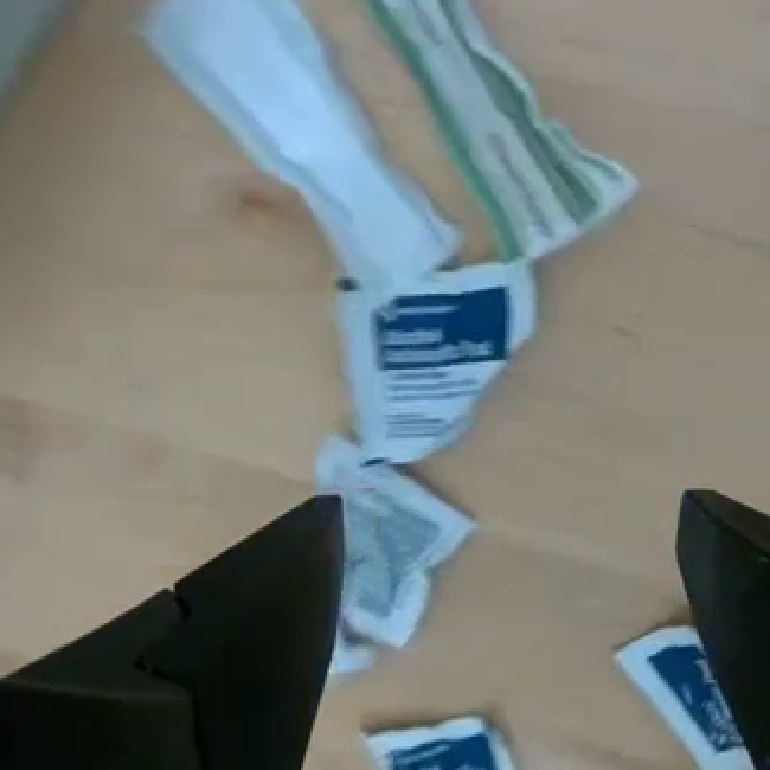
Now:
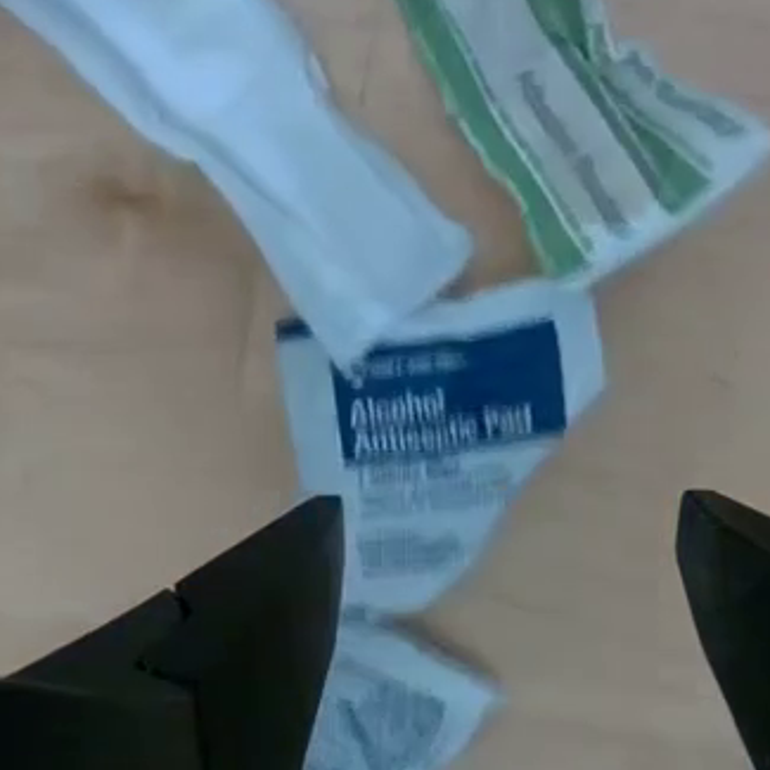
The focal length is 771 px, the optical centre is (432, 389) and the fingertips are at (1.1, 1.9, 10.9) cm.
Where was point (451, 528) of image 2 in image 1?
[441, 410]
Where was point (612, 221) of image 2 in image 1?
[542, 227]
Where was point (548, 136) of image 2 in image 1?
[506, 173]
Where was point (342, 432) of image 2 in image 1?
[376, 349]
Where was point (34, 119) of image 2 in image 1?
[202, 156]
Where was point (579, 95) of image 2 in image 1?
[523, 149]
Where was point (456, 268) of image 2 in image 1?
[449, 252]
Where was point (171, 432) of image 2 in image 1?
[275, 343]
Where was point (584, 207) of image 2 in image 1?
[525, 217]
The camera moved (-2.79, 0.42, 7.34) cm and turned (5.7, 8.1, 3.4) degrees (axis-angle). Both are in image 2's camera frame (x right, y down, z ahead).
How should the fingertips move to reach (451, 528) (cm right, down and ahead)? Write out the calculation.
In image 1: (441, 410)
Lens distortion: small
Without the rotation = (441, 410) rotated by (-5.7, -8.1, -3.4) degrees = (335, 490)
Disparity in x = 335 - 451 = -116 px
Pixels from centre = 335 - 432 = -97 px
Depth = (focal length * move right - pixels from centre * move ahead) / disparity = (771 * (-2.79) - (-97) * 7.34) / (-116) = (-2151.09 - (-711.98)) / (-116) = -1439.11 / (-116) = 12.4 cm
Right of the camera = (x - centre x) * depth / focal length = (451 - 432) * 12.4 / 771 = 0.3 cm
Down from the camera = (y - centre y) * depth / focal length = (528 - 389) * 12.4 / 771 = 2.2 cm
Offset = (right, down, depth) - fingertips = (0.3, 2.2, 12.4) - (1.1, 1.9, 10.9) = (-0.8, 0.3, 1.5) cm
Between the fingers? maybe
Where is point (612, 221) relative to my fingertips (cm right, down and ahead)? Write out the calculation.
In image 1: (542, 227)
Lens distortion: small
Without the rotation = (542, 227) rotated by (-5.7, -8.1, -3.4) degrees = (424, 304)
Disparity in x = 424 - 612 = -188 px
Pixels from centre = 424 - 432 = -8 px
Depth = (focal length * move right - pixels from centre * move ahead) / disparity = (771 * (-2.79) - (-8) * 7.34) / (-188) = (-2151.09 - (-58.72)) / (-188) = -2092.37 / (-188) = 11.1 cm
Right of the camera = (x - centre x) * depth / focal length = (612 - 432) * 11.1 / 771 = 2.6 cm
Down from the camera = (y - centre y) * depth / focal length = (221 - 389) * 11.1 / 771 = -2.4 cm
Offset = (right, down, depth) - fingertips = (2.6, -2.4, 11.1) - (1.1, 1.9, 10.9) = (1.5, -4.3, 0.2) cm
Between the fingers? no
